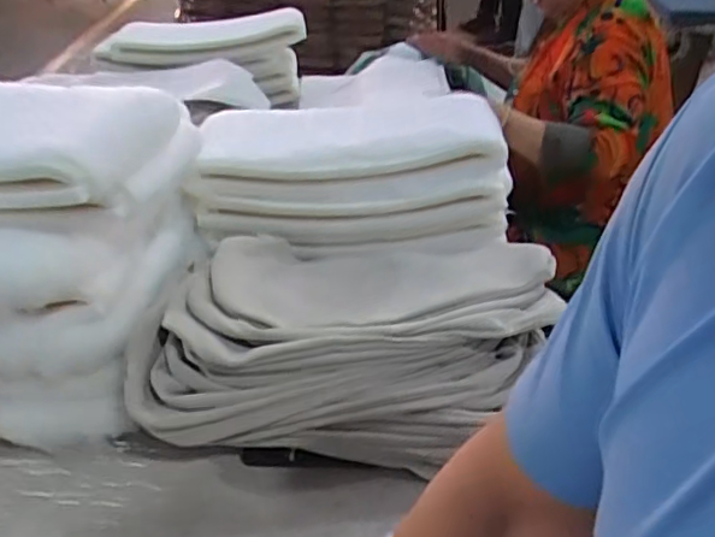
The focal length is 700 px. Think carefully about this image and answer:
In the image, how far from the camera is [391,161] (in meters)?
0.997

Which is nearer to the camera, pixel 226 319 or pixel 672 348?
pixel 672 348

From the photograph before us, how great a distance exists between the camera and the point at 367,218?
1.017 meters

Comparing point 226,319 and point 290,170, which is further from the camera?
point 290,170

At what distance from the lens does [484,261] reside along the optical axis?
0.914 metres

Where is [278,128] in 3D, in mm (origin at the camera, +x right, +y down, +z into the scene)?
(-123, -219, 1092)

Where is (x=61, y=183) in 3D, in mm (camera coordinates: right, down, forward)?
(-298, -86, 706)

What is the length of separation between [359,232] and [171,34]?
90.1 cm

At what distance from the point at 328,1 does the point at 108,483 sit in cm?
201.9

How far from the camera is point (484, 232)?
1029 millimetres

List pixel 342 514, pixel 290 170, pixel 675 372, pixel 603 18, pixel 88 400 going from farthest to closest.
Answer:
pixel 603 18, pixel 290 170, pixel 88 400, pixel 342 514, pixel 675 372

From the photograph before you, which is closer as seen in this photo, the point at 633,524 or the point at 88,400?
the point at 633,524

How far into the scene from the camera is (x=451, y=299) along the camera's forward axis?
817 millimetres

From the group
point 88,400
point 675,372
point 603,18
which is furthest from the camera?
point 603,18

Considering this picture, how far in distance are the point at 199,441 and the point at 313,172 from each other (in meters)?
0.425

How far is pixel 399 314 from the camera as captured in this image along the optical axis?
2.654 ft

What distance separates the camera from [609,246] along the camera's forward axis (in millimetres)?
333

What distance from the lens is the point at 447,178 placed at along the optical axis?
3.278ft

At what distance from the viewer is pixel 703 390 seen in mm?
257

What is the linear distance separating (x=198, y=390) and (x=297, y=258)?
30.4 cm

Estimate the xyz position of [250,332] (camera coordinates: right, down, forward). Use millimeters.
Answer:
(-118, 72, 779)

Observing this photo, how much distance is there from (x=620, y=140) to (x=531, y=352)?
0.616 meters

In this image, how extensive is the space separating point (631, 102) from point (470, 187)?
1.550 ft
